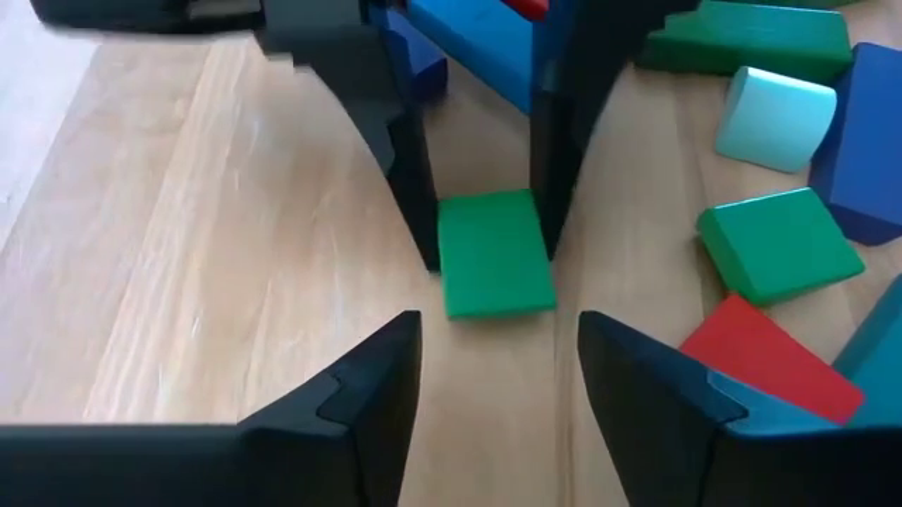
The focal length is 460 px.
Operator: What's the spacing between the jaw tips and the blue block seen at [856, 173]? [millimetres] No need to be exact. Just the number.
Robot: 137
Operator: Which direction and how far sideways to align the fingertips with the red block seen at [740, 344]? [millimetres] No need to be exact.
Robot: right 66
Operator: The red block seen at [740, 344]: how far in front of the fingers, along the direction the hand points? [millimetres] No need to be exact. Just the number.
Robot: 10
